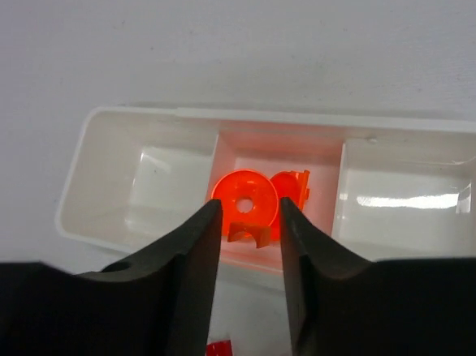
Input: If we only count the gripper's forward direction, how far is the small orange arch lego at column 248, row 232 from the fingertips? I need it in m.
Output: 0.023 m along the approach axis.
